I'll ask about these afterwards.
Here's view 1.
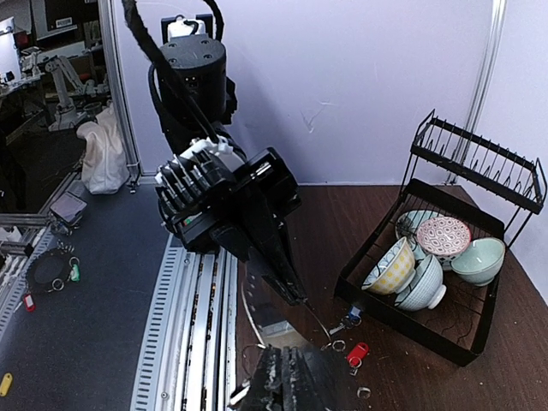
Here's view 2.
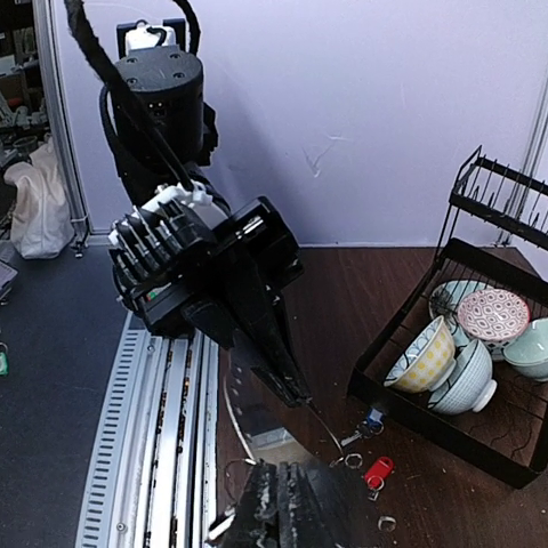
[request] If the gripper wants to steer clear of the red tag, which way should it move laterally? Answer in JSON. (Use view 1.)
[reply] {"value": "left"}
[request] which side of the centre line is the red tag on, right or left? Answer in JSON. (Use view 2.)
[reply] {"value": "right"}
